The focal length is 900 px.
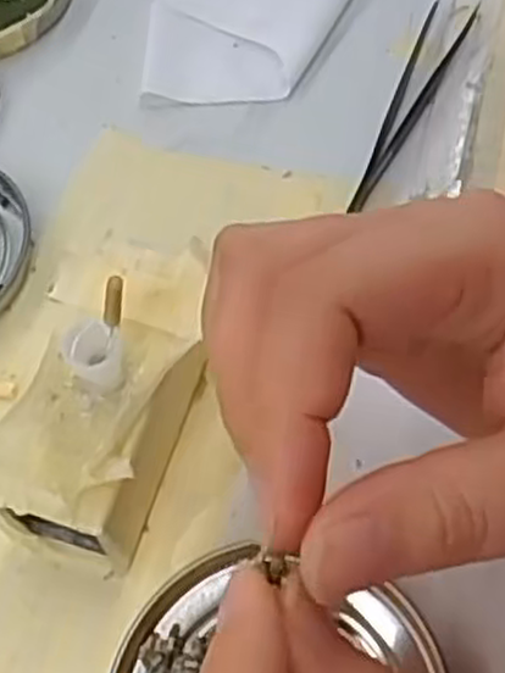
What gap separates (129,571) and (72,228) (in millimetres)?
117

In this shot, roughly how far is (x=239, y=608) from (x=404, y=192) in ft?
0.588

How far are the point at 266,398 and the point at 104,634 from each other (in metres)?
0.111

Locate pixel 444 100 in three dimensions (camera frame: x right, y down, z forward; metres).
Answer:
(0.069, -0.085, 0.313)

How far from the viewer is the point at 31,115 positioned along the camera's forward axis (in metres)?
0.332

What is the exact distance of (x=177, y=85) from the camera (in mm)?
325

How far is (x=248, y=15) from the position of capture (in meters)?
0.339

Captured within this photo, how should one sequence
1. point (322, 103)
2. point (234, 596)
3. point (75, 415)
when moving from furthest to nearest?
point (322, 103) → point (75, 415) → point (234, 596)

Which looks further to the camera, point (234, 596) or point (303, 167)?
point (303, 167)

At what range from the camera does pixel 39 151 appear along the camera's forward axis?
0.324 meters

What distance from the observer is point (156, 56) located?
33.2 cm

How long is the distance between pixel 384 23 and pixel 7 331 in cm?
18.0

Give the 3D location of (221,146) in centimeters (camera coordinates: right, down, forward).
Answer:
(-1.1, -6.7, 31.3)

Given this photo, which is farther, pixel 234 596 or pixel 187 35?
pixel 187 35

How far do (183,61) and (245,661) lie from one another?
24.4cm

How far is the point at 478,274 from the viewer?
0.541 feet

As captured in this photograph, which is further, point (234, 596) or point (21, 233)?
point (21, 233)

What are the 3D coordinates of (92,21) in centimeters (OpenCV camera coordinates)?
(-6.5, -12.8, 35.2)

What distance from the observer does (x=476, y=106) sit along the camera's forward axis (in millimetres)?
311

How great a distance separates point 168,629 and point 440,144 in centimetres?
17.7

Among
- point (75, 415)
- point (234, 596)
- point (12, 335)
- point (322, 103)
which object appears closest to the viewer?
point (234, 596)

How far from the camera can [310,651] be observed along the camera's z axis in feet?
0.497

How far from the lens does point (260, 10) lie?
33.9cm
